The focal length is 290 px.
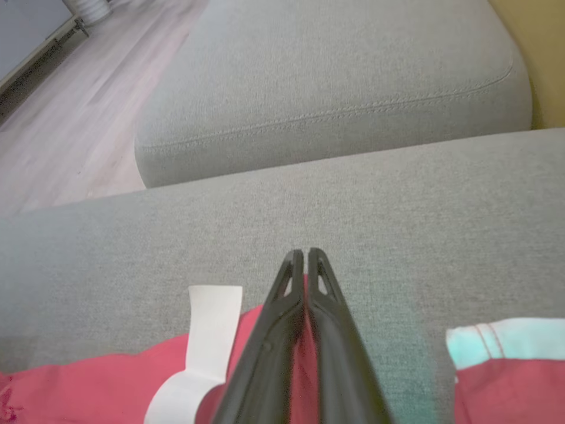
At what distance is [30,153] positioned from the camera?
1429 mm

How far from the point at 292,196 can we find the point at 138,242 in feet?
0.434

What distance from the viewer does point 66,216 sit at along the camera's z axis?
31.7cm

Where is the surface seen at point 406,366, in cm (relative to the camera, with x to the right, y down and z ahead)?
(5.9, 7.4, 12.8)

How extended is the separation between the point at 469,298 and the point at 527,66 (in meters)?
0.349

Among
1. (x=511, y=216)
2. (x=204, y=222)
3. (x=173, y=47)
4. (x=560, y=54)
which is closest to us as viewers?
(x=511, y=216)

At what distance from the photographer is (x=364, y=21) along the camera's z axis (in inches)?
15.58

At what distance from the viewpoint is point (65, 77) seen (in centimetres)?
197.4

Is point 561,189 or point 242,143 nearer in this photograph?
point 561,189

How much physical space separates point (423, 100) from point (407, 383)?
29.3 centimetres

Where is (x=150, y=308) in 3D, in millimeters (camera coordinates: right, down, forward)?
(-87, 64, 193)

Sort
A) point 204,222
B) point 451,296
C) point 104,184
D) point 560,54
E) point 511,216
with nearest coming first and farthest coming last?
point 451,296
point 511,216
point 204,222
point 560,54
point 104,184

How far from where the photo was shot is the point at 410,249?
0.167 m

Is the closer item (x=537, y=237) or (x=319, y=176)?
(x=537, y=237)

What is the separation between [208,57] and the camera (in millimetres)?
472

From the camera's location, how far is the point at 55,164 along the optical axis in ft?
4.157

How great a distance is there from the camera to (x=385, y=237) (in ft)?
0.584

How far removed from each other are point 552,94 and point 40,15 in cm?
294.2

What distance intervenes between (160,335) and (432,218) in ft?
0.609

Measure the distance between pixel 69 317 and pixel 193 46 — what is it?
481 millimetres

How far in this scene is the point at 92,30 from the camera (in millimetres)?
2555

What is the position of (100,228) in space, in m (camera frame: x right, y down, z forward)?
(-0.169, 0.016, 0.277)
